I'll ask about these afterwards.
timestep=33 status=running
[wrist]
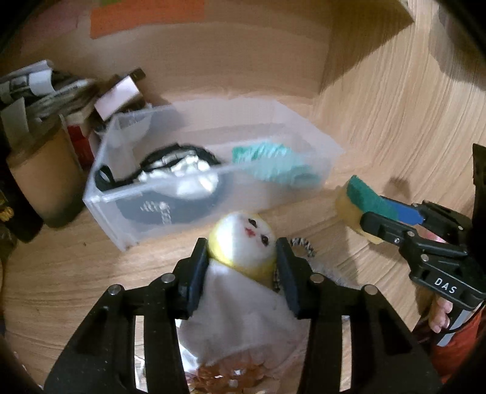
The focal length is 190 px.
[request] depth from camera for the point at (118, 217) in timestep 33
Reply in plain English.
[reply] The range from the camera to the point at (118, 217) in timestep 33 is 0.120 meters.
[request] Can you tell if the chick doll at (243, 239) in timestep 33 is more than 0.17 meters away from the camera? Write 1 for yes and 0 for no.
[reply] 0
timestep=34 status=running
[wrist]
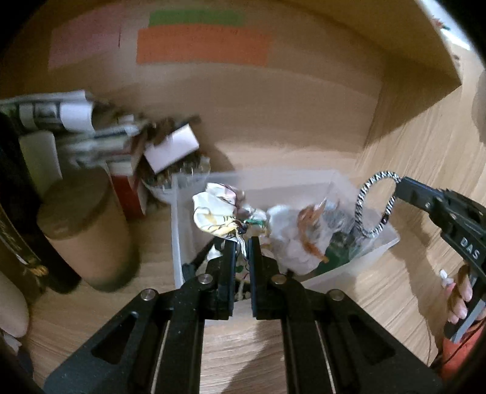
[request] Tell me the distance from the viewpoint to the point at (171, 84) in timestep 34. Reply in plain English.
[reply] The camera is separated from the point at (171, 84) in timestep 34 by 0.228 meters.
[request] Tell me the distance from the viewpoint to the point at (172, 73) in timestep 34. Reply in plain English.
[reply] The point at (172, 73) in timestep 34 appears at a camera distance of 0.216 meters.
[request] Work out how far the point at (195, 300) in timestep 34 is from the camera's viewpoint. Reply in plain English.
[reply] The distance between the lens and the point at (195, 300) in timestep 34 is 0.064 meters.
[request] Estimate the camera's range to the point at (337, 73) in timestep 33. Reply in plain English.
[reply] Looking through the camera, the point at (337, 73) in timestep 33 is about 0.333 meters away.
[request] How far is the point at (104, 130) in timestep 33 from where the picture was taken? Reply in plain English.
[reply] The point at (104, 130) in timestep 33 is at a depth of 0.208 meters.
